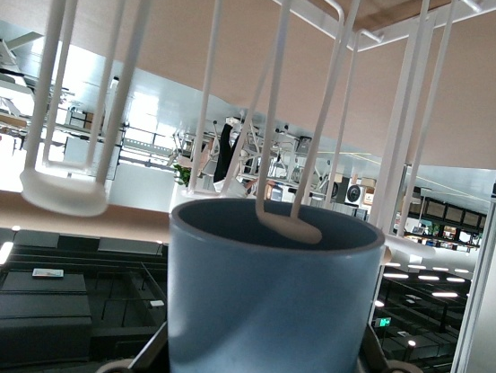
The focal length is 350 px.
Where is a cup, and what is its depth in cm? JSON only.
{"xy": [267, 309], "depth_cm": 9.4}
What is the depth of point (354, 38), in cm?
27.7
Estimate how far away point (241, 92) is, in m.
0.549
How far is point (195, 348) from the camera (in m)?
0.104
